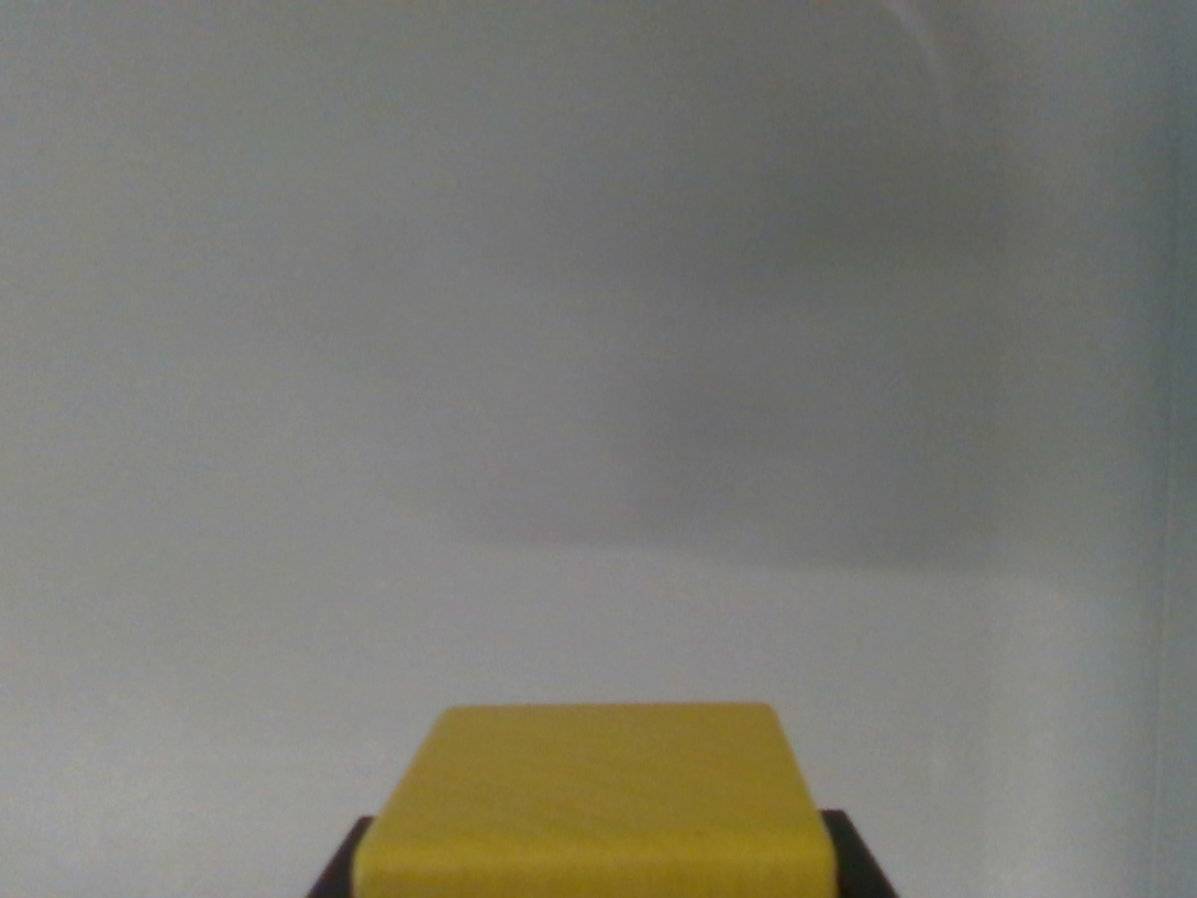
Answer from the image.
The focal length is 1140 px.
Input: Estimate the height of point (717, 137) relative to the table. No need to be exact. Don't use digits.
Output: Zero centimetres.
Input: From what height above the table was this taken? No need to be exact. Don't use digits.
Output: Twenty-three centimetres.
